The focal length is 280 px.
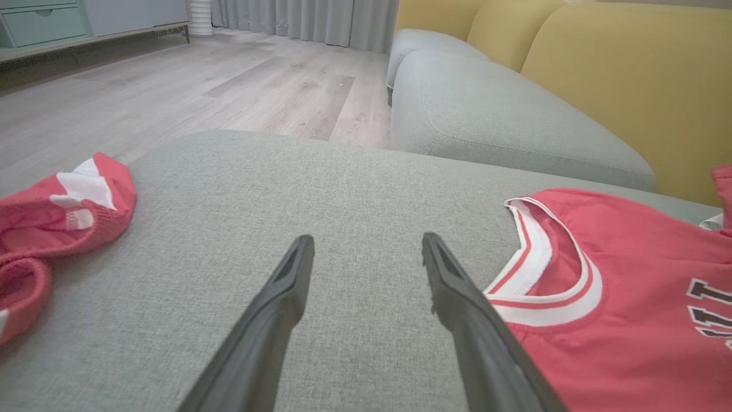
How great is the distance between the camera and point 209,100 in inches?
54.82

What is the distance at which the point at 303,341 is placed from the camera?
15.5cm

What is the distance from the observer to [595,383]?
0.146m

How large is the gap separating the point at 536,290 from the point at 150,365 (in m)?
0.230

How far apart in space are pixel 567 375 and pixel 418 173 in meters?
0.234

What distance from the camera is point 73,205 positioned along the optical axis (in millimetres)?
180

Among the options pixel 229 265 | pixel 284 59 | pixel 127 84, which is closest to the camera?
pixel 229 265

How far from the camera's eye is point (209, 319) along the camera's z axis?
0.159 metres

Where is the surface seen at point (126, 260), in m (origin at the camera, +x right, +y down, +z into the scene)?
(-0.164, 0.028, 0.186)

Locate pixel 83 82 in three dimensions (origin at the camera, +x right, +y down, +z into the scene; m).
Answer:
(-1.472, -0.712, 1.371)

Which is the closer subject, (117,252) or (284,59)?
(117,252)

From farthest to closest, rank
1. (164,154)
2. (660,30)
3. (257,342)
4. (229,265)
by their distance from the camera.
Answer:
(660,30), (164,154), (229,265), (257,342)

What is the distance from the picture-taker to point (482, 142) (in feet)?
1.851

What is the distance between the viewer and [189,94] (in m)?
1.423

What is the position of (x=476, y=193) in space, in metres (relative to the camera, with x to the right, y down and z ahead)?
(0.120, -0.028, 0.303)

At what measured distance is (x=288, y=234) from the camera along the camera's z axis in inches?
8.54

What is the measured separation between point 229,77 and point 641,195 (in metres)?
2.034

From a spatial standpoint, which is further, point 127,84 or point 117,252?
point 127,84

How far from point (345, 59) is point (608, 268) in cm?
294.6

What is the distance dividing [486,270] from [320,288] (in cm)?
12.4

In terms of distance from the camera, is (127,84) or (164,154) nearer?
(164,154)

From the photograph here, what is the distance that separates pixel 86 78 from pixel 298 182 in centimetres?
196.5

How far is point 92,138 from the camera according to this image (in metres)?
0.979
